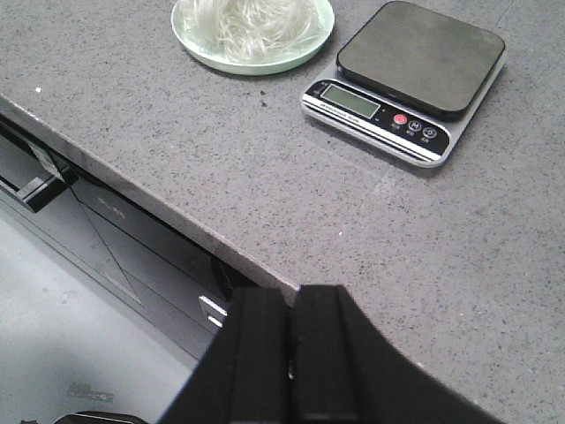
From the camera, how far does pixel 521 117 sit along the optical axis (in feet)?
1.445

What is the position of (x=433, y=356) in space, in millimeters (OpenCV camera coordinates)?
(106, 107, 302)

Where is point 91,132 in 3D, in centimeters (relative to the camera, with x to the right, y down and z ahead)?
(-17.9, -6.5, 41.5)

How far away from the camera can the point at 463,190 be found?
1.264 ft

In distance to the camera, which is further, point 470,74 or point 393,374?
point 470,74

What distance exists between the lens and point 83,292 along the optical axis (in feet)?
3.763

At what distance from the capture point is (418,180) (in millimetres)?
390

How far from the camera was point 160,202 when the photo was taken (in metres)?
0.374

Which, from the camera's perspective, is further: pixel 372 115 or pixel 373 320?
pixel 372 115

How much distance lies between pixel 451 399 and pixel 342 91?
1.247 feet

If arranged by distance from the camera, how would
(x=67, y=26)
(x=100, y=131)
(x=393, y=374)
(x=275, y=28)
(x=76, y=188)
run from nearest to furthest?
1. (x=393, y=374)
2. (x=100, y=131)
3. (x=275, y=28)
4. (x=67, y=26)
5. (x=76, y=188)

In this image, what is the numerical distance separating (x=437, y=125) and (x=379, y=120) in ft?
0.172

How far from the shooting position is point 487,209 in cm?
37.4

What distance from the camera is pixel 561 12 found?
0.554 metres

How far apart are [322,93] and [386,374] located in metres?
0.371

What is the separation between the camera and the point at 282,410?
0.072 meters

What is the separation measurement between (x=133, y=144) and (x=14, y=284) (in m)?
0.977

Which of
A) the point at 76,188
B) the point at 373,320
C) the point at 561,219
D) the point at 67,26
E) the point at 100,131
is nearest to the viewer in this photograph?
the point at 373,320

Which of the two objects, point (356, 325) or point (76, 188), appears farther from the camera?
point (76, 188)

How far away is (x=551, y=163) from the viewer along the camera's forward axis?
406mm

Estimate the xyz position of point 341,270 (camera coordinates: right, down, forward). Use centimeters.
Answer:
(4.8, 5.3, 33.7)

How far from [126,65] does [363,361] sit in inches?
18.37

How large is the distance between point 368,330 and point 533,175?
1.232ft
